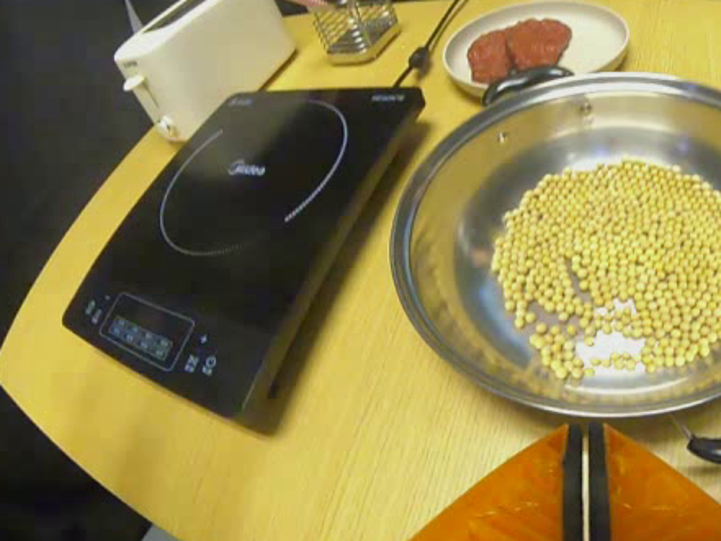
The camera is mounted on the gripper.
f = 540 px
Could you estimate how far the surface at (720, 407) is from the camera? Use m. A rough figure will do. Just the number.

0.24

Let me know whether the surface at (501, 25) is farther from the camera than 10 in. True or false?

True

